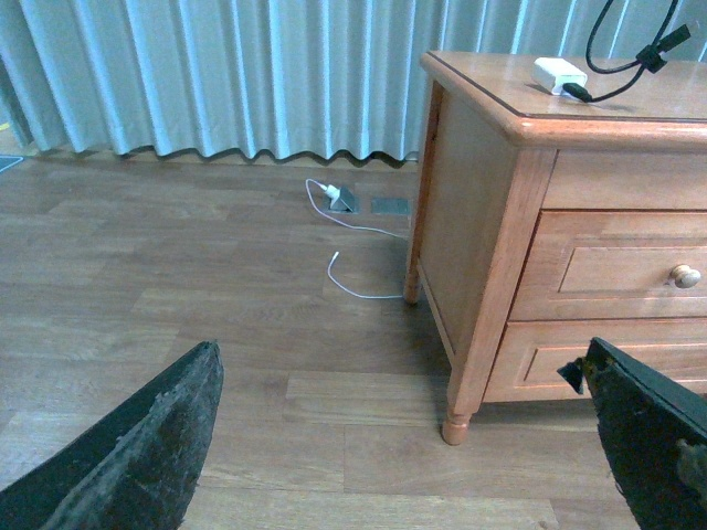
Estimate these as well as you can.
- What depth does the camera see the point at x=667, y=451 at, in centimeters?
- 7.5 cm
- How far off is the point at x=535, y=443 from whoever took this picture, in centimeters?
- 69.9 cm
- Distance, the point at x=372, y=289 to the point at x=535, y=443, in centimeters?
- 47.4 cm
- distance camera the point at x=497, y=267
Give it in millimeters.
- 481 mm
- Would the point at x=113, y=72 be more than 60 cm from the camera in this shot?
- Yes
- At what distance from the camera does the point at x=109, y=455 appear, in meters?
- 0.065 m
